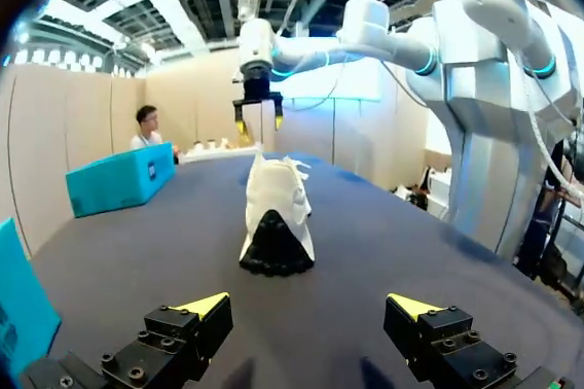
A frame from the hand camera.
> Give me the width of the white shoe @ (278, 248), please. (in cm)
about 6.7 cm
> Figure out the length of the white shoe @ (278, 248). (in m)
about 0.128 m
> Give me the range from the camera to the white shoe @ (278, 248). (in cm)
about 23.1 cm
